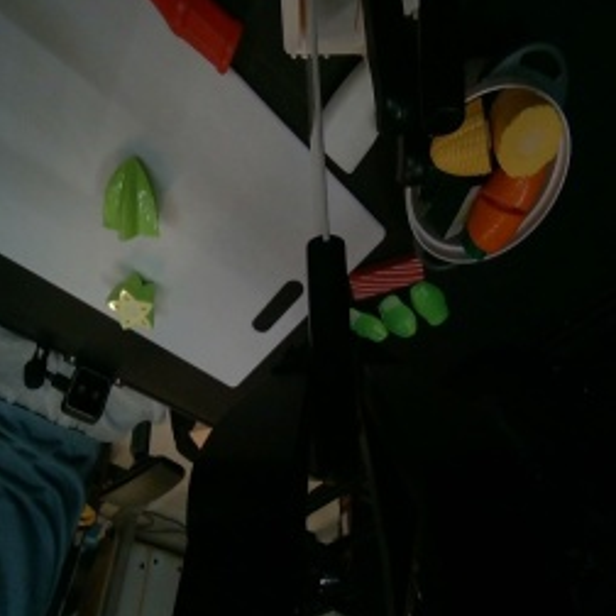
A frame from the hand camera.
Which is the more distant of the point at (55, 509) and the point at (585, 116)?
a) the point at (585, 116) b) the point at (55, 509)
b

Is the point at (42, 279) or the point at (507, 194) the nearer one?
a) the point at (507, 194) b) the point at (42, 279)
a

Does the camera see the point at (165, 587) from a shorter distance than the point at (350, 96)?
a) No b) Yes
a

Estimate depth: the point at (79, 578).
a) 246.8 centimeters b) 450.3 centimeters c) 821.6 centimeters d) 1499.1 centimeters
a

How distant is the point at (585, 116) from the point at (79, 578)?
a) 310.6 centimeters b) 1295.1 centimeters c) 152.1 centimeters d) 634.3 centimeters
a

